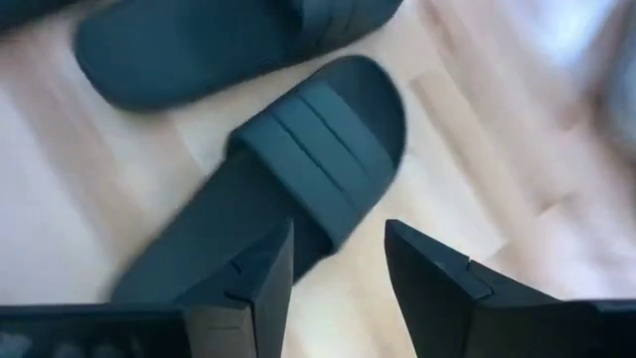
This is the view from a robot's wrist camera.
**Camera view: the dark slide located at column 166, row 50 left or right of the gripper?**
left

**Along the approach direction, how far must the gripper still advance to reach the dark slide located at column 166, row 50? Use cm.**
14.1

**From the wrist camera's point of view, how high or low is the dark slide located at column 166, row 50 relative to the gripper's aim? Use cm. Positive means up.**
6.0

